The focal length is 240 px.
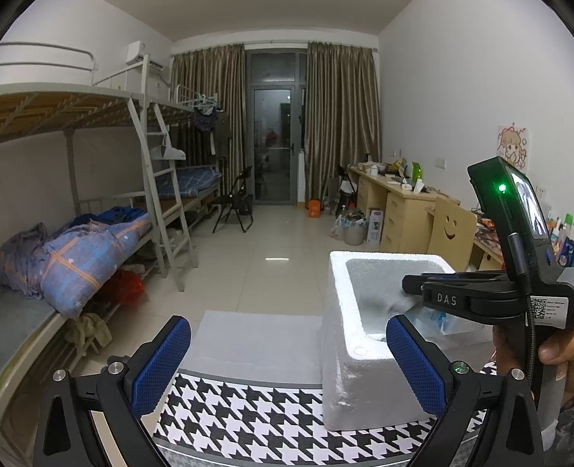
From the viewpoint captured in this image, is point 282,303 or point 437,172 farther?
point 437,172

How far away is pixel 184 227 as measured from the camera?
1.854 m

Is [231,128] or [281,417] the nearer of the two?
[281,417]

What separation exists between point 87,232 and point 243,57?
11.053 feet

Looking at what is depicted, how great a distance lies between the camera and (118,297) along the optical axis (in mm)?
1283

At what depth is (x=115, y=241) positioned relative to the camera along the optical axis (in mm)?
1009

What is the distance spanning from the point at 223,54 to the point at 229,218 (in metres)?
2.626

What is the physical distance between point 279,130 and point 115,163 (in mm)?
2432

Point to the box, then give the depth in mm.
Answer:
[348,384], 162 mm

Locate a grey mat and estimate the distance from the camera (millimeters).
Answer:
(255, 338), 365 millimeters

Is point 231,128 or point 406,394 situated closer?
point 406,394

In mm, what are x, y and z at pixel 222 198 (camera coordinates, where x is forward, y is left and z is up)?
(2982, 829, 454)

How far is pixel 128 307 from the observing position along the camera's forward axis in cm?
139.4

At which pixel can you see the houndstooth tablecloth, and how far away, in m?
[255,415], 0.231 m

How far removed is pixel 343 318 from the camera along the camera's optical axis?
191 mm

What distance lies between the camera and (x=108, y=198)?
1.593 m

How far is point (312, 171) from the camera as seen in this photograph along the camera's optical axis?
3.486 m

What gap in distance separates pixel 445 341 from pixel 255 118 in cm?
383.6

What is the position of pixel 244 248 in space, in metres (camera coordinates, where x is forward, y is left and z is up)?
(2.398, 0.439, -0.152)

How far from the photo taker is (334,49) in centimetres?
280.4
